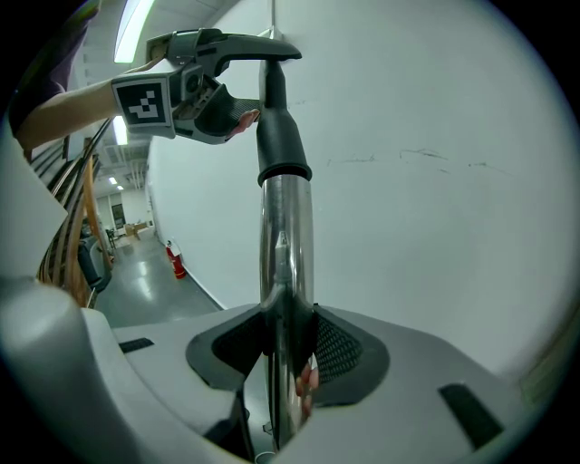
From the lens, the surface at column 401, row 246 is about 22.0 cm away.
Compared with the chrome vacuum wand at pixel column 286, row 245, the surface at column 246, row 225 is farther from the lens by 35.7 cm.
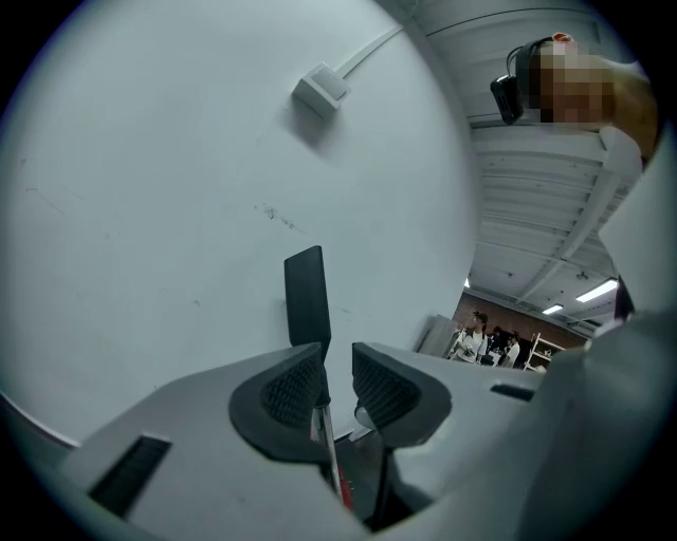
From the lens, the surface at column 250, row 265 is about 25.3 cm away.
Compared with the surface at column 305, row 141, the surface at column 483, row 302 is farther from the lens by 392.7 cm.
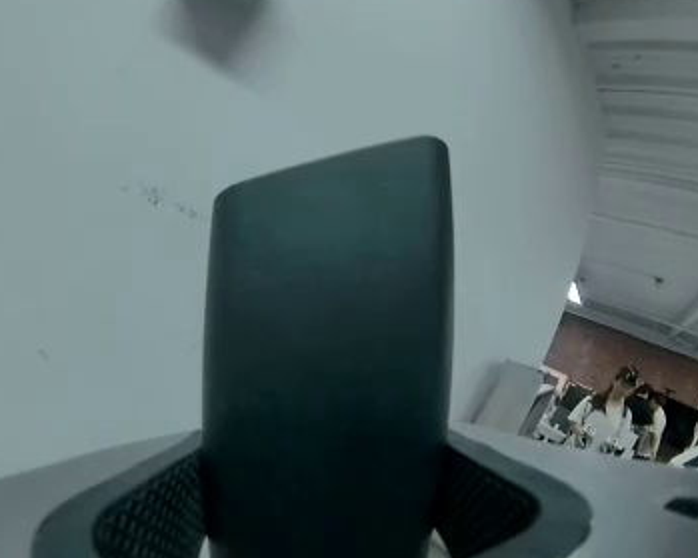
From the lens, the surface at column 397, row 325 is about 8.3 cm away.
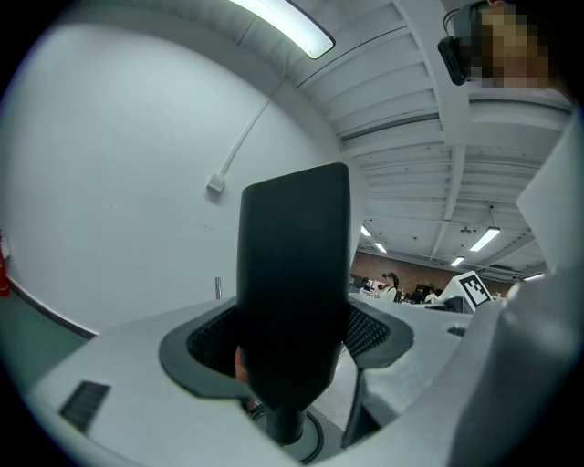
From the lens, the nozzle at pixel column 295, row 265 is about 8.6 cm away.
